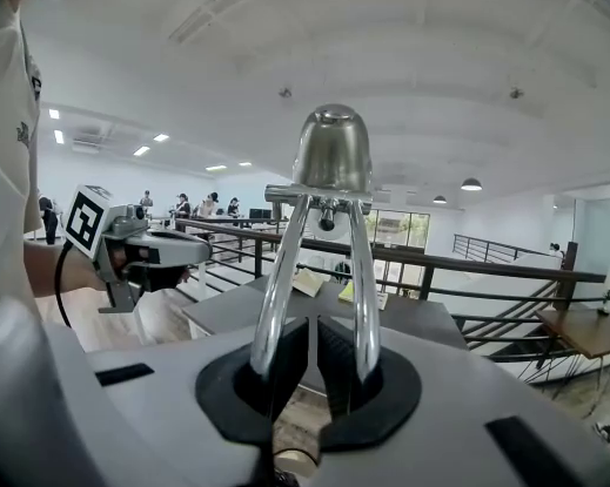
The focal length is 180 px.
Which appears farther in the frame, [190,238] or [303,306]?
[303,306]

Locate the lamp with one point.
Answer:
(333, 149)

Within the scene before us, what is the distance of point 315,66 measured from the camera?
2215mm

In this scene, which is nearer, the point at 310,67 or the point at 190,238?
the point at 190,238

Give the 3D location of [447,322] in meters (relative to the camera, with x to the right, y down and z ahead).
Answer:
(0.773, 0.449, 0.776)

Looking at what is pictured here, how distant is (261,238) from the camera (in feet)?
5.275

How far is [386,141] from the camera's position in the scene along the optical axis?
178.95 inches

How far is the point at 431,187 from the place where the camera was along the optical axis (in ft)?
22.188

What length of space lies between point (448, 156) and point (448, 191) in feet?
9.072

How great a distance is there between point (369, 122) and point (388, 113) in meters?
0.605

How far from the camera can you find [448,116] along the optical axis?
2.720m

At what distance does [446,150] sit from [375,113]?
2.735 metres

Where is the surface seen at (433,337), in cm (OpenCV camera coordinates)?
(59.6, 45.6, 67.7)

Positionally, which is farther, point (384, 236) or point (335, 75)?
point (384, 236)

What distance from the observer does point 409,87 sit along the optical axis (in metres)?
2.315

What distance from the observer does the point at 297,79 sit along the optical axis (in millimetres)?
2564

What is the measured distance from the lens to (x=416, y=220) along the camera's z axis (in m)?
8.094

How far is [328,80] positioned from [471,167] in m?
5.704
